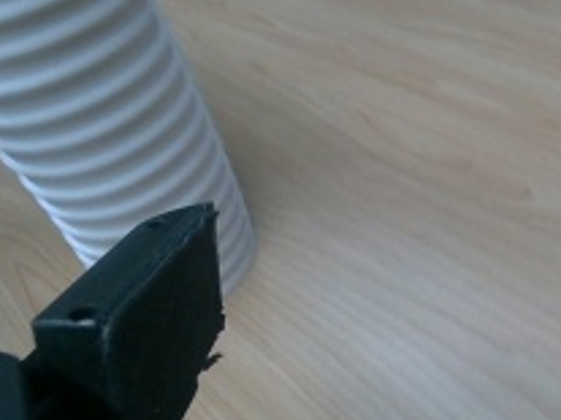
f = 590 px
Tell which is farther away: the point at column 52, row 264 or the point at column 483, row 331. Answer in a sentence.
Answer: My answer is the point at column 52, row 264.
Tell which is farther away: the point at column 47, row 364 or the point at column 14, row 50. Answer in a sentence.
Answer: My answer is the point at column 14, row 50.
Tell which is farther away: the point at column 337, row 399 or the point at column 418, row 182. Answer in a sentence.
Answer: My answer is the point at column 418, row 182.
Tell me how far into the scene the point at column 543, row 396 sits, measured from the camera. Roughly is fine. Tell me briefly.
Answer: Close to 24 centimeters.
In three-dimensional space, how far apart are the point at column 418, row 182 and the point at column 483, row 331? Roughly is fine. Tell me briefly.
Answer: ~11 centimeters
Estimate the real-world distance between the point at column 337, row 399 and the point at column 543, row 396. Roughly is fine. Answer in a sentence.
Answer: I'd say 9 centimeters.
